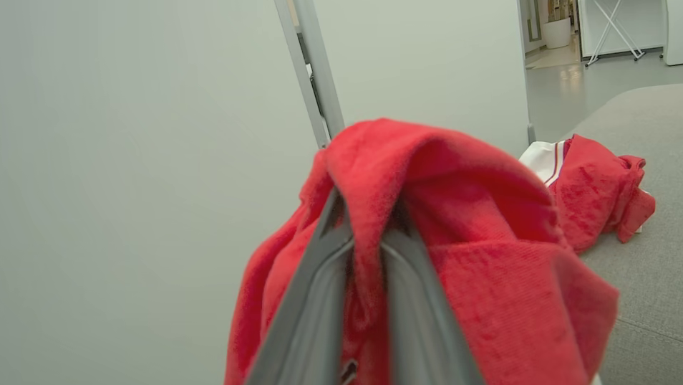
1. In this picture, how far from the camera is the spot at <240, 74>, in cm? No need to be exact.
63 centimeters
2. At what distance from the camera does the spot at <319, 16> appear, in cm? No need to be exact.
71 centimeters
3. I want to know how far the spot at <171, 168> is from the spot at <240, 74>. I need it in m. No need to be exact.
0.20 meters
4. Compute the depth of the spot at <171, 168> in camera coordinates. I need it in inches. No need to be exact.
23 inches
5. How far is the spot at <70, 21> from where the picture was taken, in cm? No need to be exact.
47 centimeters
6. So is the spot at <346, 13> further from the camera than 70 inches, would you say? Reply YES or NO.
NO
